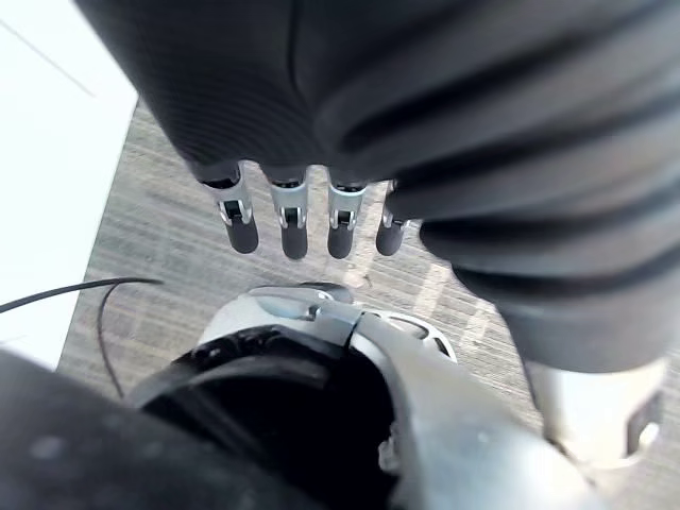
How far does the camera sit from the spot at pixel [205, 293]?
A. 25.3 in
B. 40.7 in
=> A
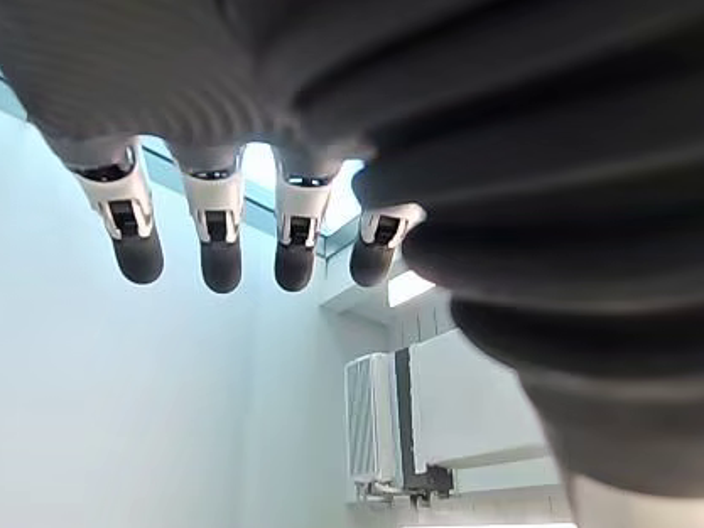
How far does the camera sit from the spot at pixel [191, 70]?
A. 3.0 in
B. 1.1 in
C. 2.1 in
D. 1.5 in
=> A
